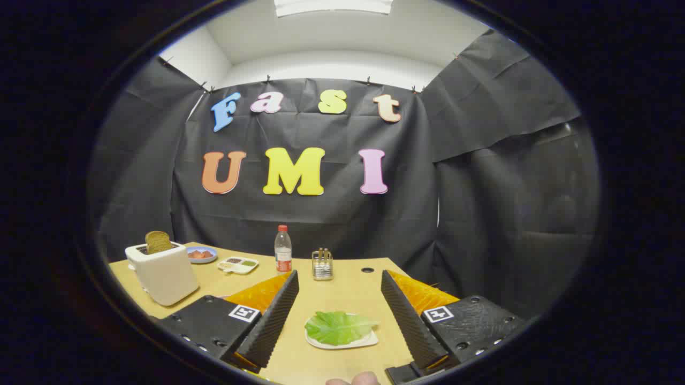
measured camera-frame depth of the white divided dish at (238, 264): 56.4 cm
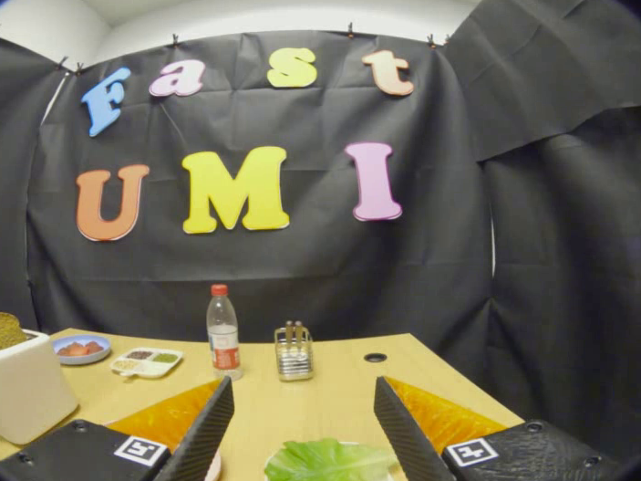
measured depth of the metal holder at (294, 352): 56.0 cm
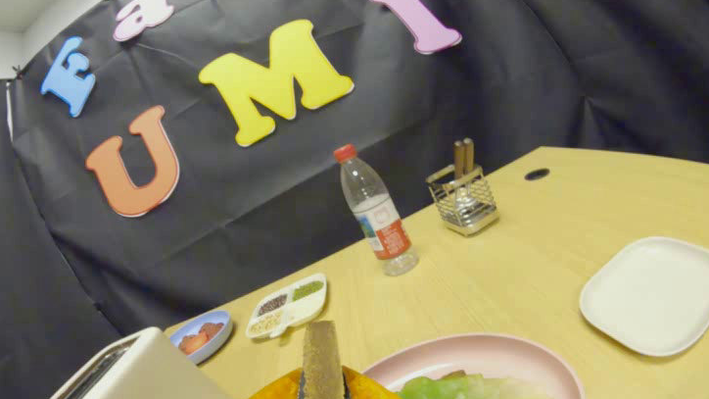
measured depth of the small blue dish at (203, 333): 52.7 cm
